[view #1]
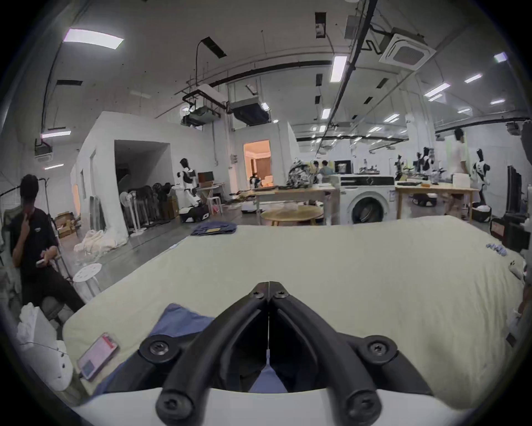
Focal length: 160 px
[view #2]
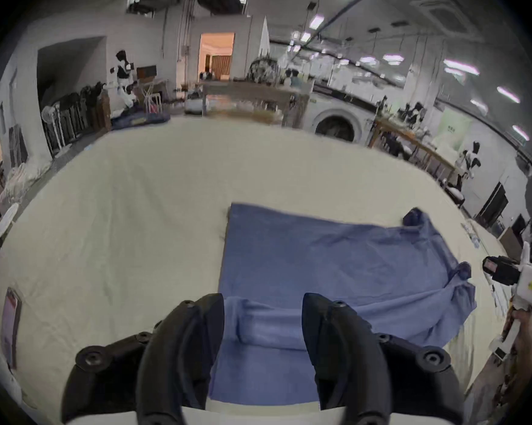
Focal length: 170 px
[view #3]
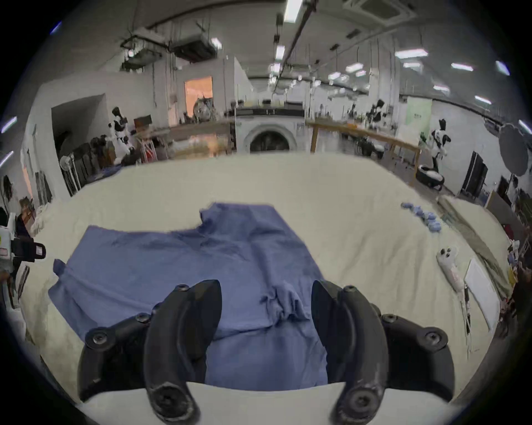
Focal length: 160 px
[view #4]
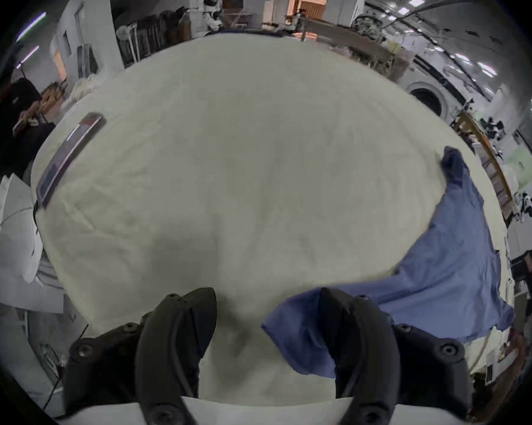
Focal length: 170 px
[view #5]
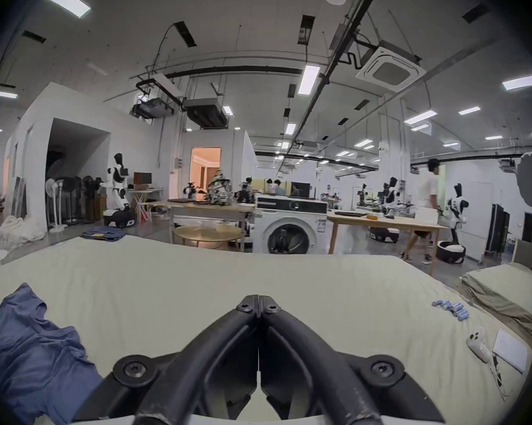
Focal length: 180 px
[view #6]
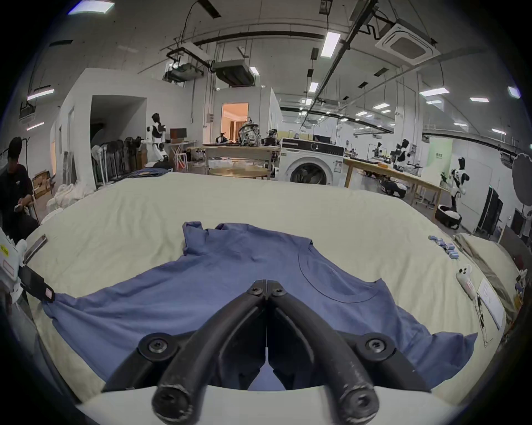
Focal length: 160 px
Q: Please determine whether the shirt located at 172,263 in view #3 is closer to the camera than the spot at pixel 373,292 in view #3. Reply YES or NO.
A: NO
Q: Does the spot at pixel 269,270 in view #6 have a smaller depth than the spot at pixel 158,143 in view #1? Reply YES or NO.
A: YES
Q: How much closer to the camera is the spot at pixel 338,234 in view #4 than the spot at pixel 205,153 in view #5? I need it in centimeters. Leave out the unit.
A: 611.9
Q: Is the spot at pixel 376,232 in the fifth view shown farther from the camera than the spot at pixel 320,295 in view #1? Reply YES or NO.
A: YES
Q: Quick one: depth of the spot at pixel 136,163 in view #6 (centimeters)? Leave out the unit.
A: 339.3
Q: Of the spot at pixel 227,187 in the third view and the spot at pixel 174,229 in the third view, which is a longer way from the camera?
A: spot at pixel 227,187 in the third view
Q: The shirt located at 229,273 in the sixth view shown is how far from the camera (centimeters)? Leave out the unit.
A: 28.5
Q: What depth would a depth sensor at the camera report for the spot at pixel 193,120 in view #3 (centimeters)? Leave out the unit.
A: 131.9
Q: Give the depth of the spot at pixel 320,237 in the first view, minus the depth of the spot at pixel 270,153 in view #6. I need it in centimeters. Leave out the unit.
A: -76.2
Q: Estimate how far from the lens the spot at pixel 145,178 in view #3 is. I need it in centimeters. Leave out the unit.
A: 60.8
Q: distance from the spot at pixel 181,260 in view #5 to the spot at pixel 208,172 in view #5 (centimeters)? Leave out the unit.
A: 620.4
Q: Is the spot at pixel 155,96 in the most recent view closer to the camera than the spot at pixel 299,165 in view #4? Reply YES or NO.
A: NO
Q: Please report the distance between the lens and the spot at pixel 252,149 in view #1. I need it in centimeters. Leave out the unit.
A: 644.1
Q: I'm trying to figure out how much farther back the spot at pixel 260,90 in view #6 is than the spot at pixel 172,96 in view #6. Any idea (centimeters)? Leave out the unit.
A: 106.8
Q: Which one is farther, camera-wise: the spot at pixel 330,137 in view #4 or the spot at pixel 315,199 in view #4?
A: spot at pixel 330,137 in view #4
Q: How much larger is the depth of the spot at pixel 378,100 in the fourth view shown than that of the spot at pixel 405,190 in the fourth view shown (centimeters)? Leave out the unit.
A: 10.9
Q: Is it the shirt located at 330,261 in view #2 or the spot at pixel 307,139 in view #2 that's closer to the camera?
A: shirt located at 330,261 in view #2
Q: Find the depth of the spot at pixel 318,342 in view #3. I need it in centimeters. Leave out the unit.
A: 15.0
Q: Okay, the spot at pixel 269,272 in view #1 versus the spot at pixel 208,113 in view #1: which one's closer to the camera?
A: spot at pixel 269,272 in view #1
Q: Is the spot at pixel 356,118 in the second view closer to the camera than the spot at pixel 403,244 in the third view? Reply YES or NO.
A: NO
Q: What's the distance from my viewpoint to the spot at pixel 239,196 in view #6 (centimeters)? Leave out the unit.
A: 64.8
